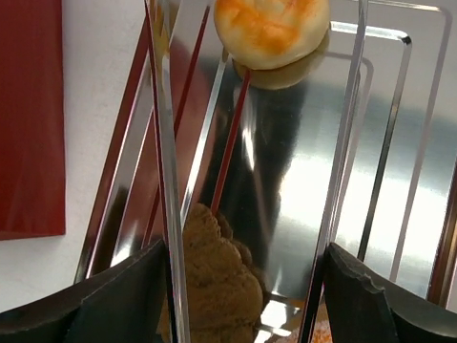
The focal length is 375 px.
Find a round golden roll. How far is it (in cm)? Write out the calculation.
Location: (270, 18)
Opposite edges: (214, 22), (329, 22)
Size in the image = 329 - 214 = 115 px
Actual size ≈ 7.6 cm
Distance from the camera = focal length × actual size / size in the image = 375 × 7.6 / 115 = 24.8 cm
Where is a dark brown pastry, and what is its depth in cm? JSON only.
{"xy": [212, 291], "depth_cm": 21.8}
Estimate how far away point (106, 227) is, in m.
0.280
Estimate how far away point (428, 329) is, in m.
0.065
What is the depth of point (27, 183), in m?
0.253
